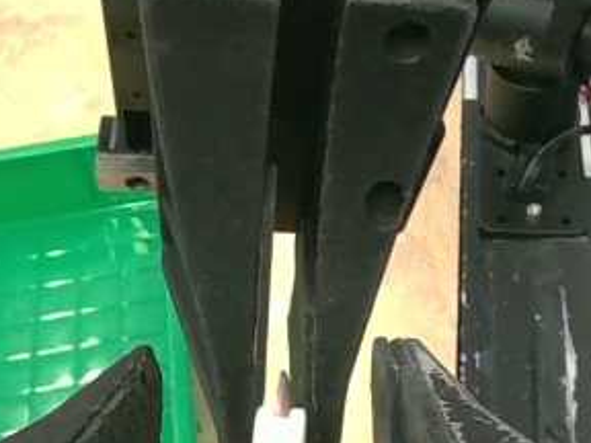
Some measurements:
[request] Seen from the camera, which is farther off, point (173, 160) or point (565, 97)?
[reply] point (565, 97)
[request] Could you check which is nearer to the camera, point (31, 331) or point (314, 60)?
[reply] point (314, 60)
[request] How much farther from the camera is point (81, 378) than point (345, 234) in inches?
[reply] 15 in
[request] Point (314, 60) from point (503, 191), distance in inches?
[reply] 18 in
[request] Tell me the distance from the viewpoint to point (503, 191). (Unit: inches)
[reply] 23 in
